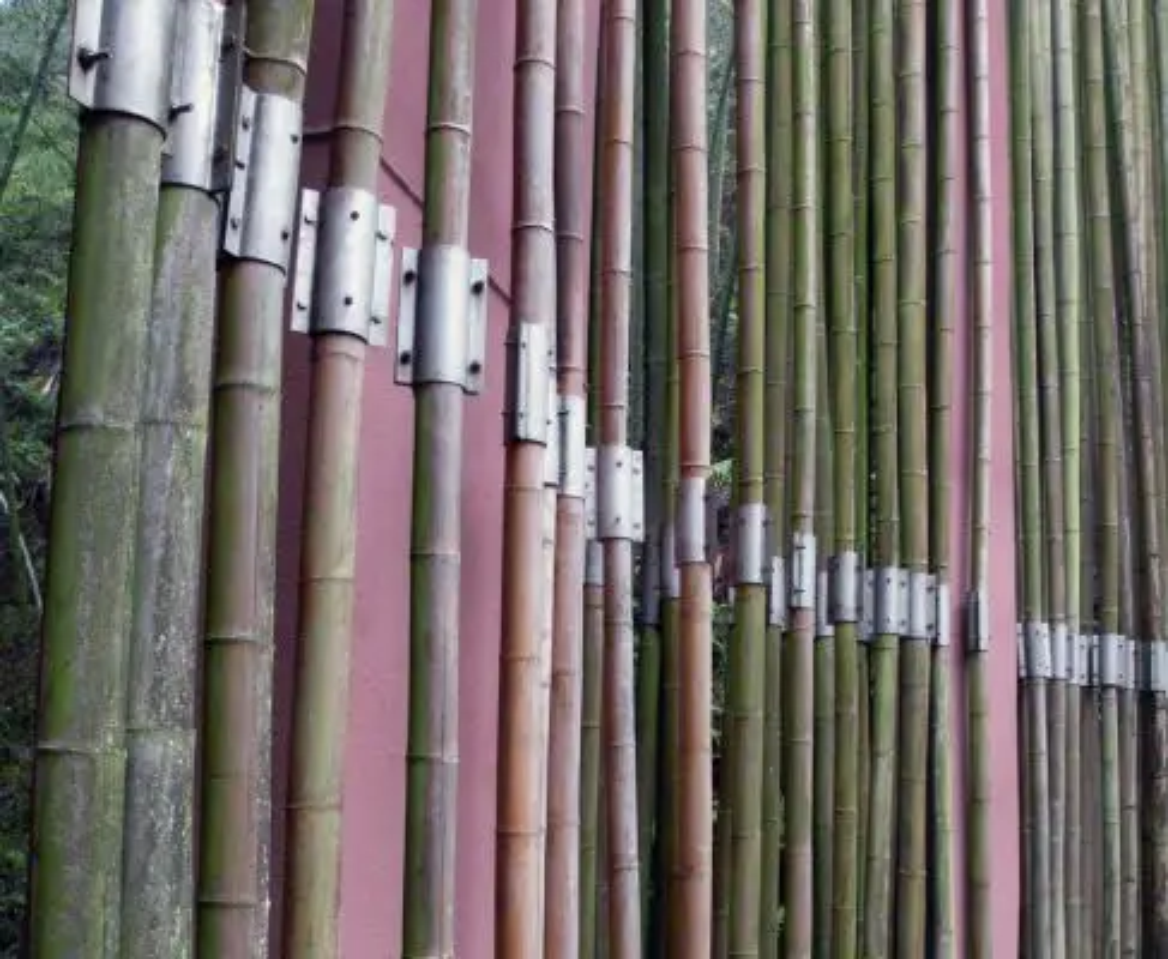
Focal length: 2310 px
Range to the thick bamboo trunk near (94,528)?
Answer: 8.5 feet.
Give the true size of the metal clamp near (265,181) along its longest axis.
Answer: 0.7 feet.
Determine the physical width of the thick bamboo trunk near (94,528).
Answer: 0.3 feet.
